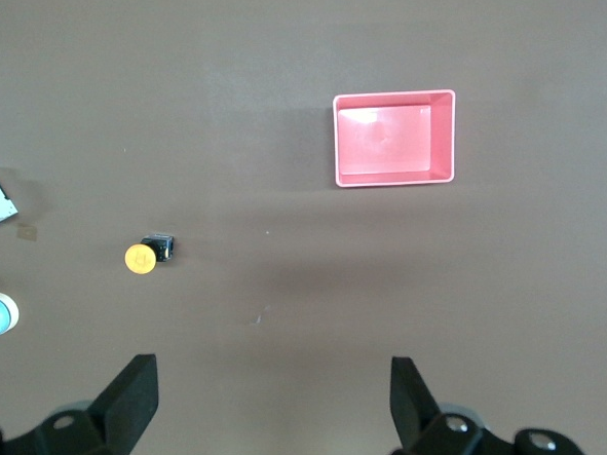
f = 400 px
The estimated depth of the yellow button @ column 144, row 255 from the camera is 501 mm.
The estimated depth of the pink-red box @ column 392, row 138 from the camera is 542 mm.
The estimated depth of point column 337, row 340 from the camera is 602 mm.
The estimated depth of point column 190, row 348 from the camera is 608 mm.
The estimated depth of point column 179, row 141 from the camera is 549 mm.
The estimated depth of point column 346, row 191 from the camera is 559 mm.
